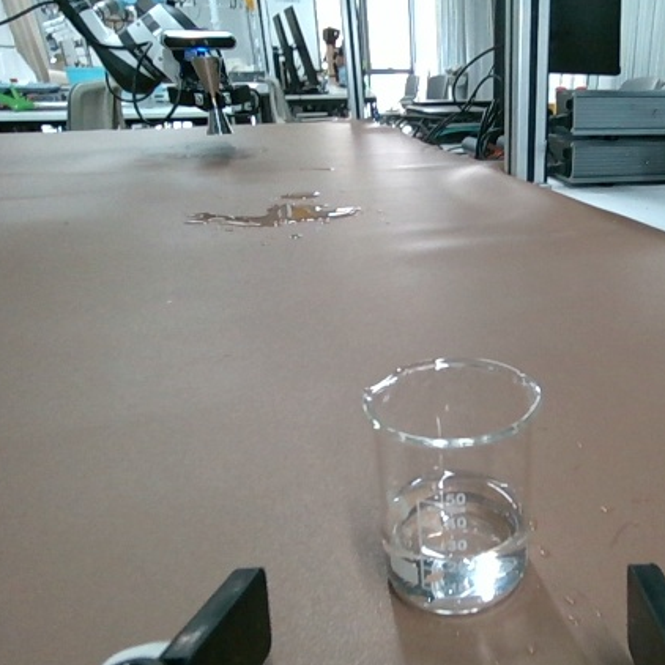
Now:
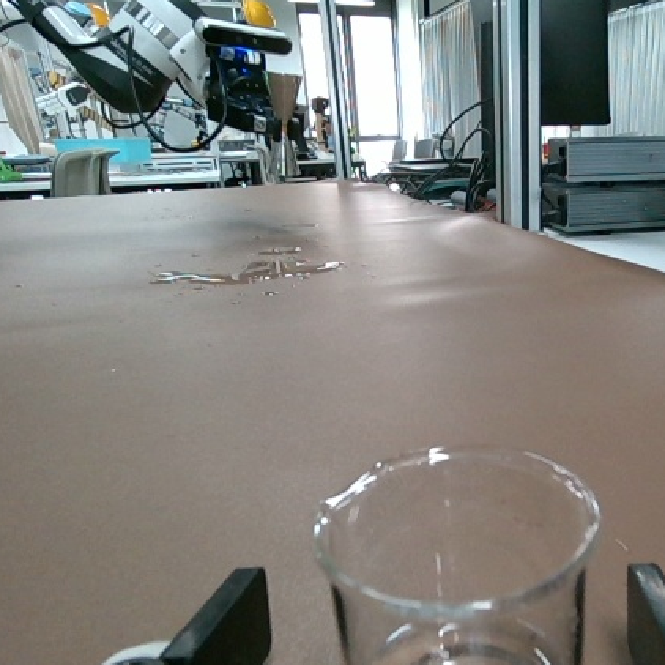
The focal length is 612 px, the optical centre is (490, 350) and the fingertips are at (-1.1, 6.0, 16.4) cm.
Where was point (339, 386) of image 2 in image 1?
[361, 320]
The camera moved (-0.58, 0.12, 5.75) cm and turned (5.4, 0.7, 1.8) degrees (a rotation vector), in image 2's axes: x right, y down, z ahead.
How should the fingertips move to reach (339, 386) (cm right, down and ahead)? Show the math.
Match in image 1: (361, 320)
Lens distortion: small
With the camera's turn undone = (361, 320) rotated by (-5.4, -0.7, -1.8) degrees = (353, 382)
Shift in x = 353 - 339 = 14 px
Pixels from centre = 353 - 490 = -137 px
Depth = (focal length * move right - pixels from centre * move ahead) / shift = (612 * (-0.58) - (-137) * 5.75) / 14 = (-354.96 - (-787.75)) / 14 = 432.79 / 14 = 30.9 cm
Right of the camera = (x - centre x) * depth / focal length = (339 - 490) * 30.9 / 612 = -7.6 cm
Down from the camera = (y - centre y) * depth / focal length = (386 - 350) * 30.9 / 612 = 1.8 cm
Offset = (right, down, depth) - fingertips = (-7.6, 1.8, 30.9) - (-1.1, 6.0, 16.4) = (-6.5, -4.2, 14.5) cm
Would closing now pinch that exact spot? no
